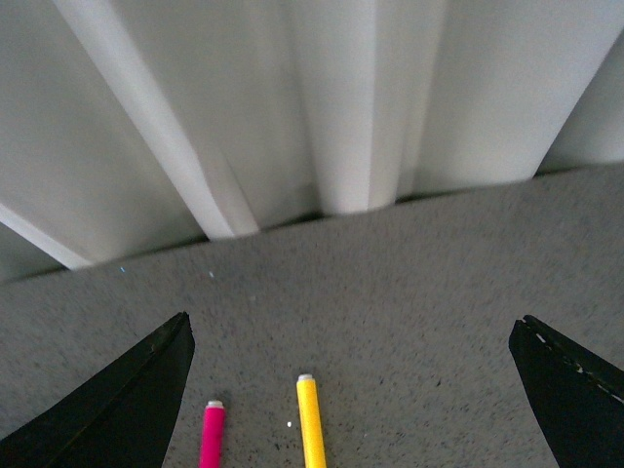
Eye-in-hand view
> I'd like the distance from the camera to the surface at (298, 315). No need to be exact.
Close to 37 centimeters.
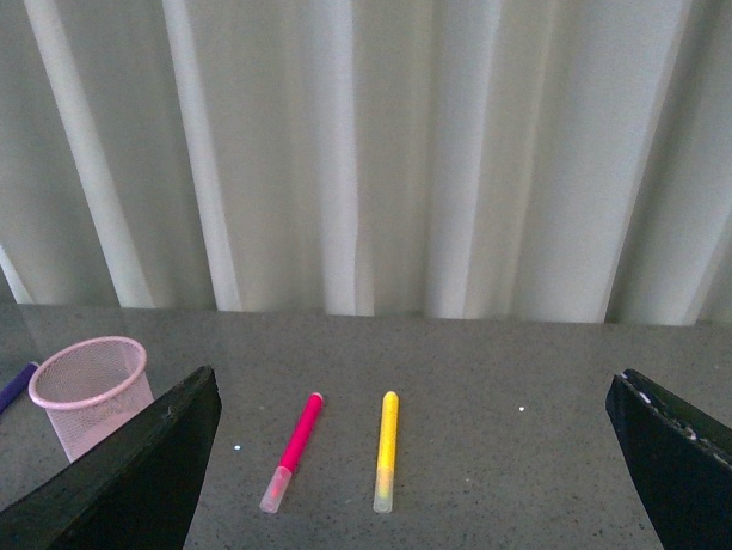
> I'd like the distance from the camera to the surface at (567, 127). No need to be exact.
Close to 54 centimeters.
